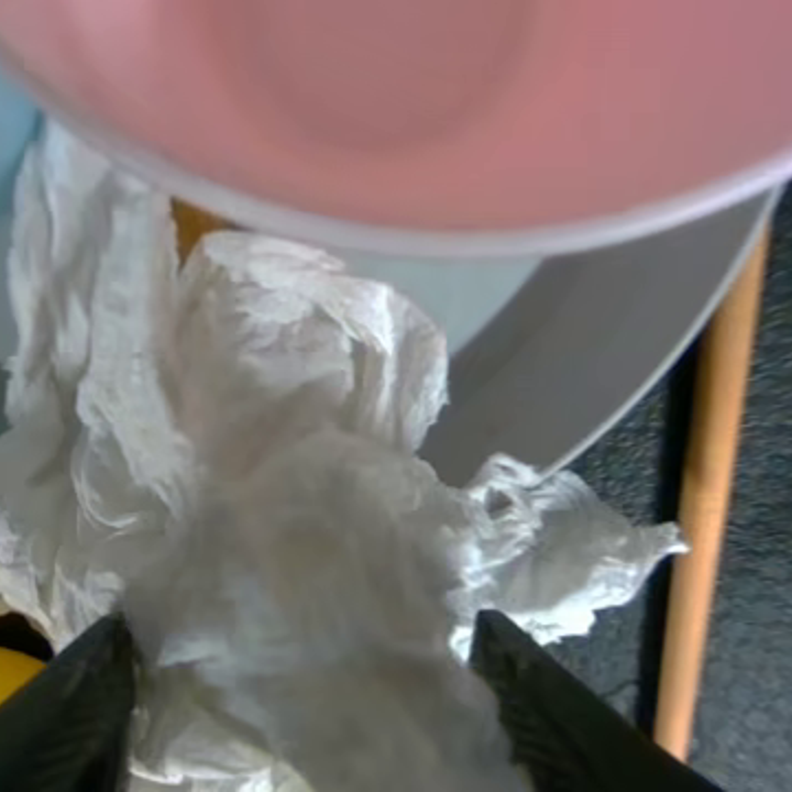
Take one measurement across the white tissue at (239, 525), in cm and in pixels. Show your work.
True size: about 5.9 cm
Endpoints: (148, 666), (393, 290)
Size in the image = sqrt((393 - 148)^2 + (666 - 290)^2) = 449 px
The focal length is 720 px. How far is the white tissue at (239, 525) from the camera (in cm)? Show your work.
Distance = focal length * true size / size in the image = 720 * 5.9 / 449 = 9.5 cm
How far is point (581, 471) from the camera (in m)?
0.135
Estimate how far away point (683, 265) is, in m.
0.125
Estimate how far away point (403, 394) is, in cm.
10.1
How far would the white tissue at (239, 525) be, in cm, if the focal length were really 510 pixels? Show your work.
Distance = focal length * true size / size in the image = 510 * 5.9 / 449 = 6.7 cm
